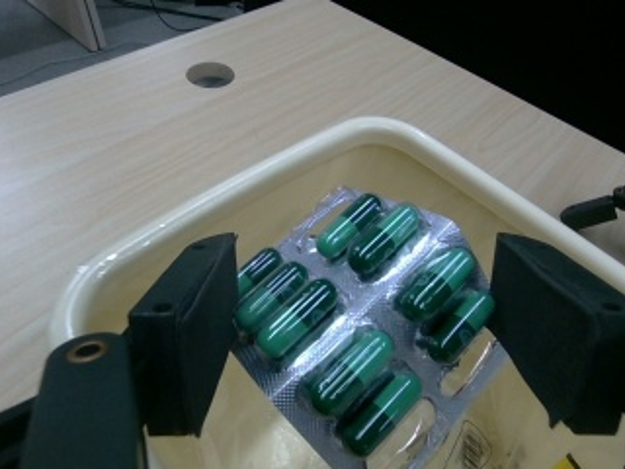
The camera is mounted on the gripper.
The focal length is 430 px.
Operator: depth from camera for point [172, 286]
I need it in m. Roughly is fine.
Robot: Roughly 0.08 m from the viewpoint.
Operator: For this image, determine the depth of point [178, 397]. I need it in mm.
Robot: It's about 70 mm away.
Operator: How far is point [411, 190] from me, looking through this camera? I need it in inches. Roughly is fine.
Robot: The depth is 8 in.
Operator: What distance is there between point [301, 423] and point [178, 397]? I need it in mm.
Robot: Close to 26 mm.
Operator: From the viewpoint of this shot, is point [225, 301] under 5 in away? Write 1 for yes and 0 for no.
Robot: 1
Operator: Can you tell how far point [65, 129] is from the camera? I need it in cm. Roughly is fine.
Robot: Maybe 38 cm.
